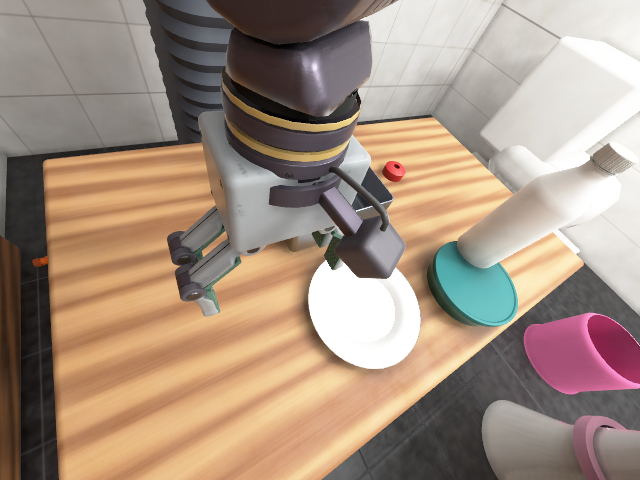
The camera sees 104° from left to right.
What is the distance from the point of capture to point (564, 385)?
4.147ft

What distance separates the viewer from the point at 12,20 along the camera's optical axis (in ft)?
3.060

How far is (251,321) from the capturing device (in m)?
0.362

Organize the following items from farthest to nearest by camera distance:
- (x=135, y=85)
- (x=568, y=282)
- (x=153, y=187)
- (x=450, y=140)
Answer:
1. (x=568, y=282)
2. (x=135, y=85)
3. (x=450, y=140)
4. (x=153, y=187)

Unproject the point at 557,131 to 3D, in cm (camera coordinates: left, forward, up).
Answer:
(-137.2, 145.0, 62.7)

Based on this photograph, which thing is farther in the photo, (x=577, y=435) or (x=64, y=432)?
(x=577, y=435)

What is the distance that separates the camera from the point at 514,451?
3.245ft

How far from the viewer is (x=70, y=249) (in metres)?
0.355

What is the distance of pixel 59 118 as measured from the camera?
4.036ft

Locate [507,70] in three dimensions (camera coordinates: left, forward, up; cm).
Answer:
(-148.9, 199.4, 134.6)

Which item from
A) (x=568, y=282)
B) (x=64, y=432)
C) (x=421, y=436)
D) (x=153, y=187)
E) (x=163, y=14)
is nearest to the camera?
(x=64, y=432)

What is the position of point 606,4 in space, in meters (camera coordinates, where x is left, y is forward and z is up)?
(-1.716, 1.504, 1.411)

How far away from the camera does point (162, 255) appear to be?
0.382m

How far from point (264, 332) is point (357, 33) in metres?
0.348

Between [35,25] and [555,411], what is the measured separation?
2.821 metres

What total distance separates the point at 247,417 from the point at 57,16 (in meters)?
1.577

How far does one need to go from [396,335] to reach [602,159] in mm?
339

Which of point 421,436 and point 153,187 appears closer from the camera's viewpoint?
point 153,187

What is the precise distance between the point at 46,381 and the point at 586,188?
1.491 m

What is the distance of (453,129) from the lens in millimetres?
2488

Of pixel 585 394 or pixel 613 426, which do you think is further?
pixel 585 394

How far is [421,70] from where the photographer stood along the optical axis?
2.081 m

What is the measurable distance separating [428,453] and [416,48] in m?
2.470
